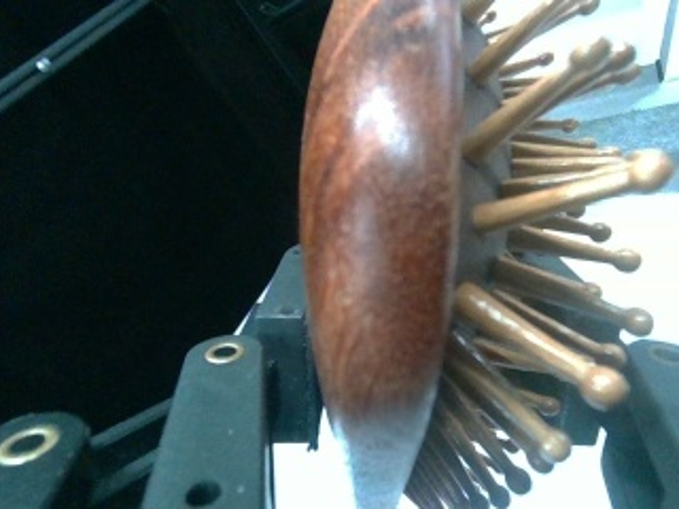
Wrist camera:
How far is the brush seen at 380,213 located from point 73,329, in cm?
~125.6 cm
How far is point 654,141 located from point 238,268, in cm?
~127.7 cm
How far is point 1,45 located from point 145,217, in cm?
~44.3 cm
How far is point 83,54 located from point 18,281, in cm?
~52.2 cm
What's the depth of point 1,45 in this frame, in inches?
~38.9 in
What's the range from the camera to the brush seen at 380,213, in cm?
~5.3 cm
